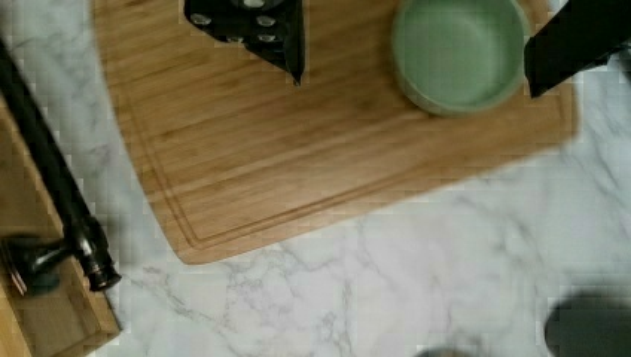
[request] Checking: how far is point (521,180) from my camera right now?
Options: 46 cm | 91 cm | 181 cm
[reply] 46 cm
[request] At what distance from the camera does point (386,23) appear?
Options: 77 cm | 44 cm
[reply] 44 cm
[request] Between point (421,292) and point (444,136), how far is it?
Options: 28 cm | 15 cm
[reply] 15 cm
[request] depth from camera for point (421,292)
Options: 68 cm | 44 cm
[reply] 44 cm
